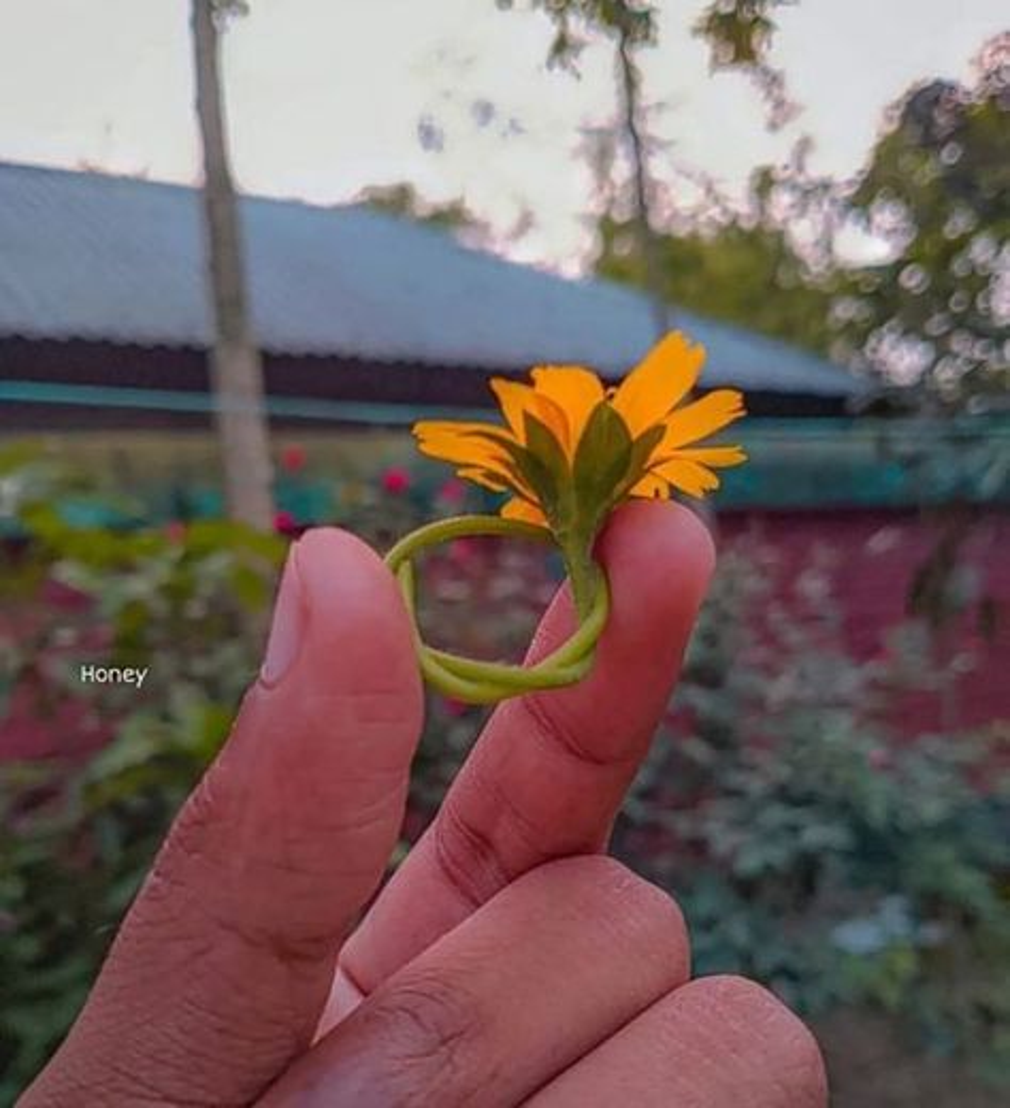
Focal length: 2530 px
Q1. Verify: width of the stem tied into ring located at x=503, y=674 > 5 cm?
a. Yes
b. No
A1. b.

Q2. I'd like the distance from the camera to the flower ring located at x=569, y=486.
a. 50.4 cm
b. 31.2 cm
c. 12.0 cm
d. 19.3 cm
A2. b.

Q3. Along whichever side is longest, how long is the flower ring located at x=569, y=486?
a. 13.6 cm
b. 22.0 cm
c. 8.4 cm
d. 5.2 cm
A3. d.

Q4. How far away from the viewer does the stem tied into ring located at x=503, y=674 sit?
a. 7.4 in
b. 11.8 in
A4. b.

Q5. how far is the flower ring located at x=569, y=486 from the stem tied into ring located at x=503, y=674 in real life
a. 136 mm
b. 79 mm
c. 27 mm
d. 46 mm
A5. c.

